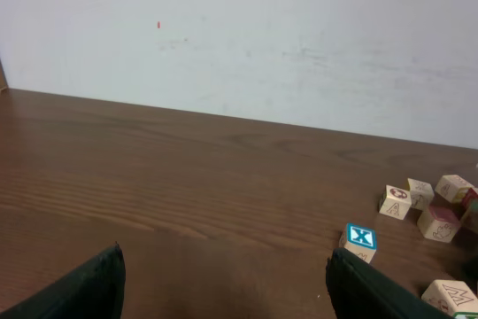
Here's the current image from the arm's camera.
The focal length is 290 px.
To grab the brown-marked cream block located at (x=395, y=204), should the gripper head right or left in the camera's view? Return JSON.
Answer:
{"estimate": "right"}
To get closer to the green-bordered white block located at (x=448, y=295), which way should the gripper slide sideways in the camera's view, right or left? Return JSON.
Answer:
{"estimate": "right"}
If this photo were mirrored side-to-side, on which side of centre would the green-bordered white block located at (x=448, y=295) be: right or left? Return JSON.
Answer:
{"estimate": "left"}
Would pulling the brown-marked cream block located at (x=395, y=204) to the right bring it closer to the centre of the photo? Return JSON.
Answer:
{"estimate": "no"}
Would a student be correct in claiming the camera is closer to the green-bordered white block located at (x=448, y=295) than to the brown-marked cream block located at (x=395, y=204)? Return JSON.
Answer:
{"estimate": "yes"}
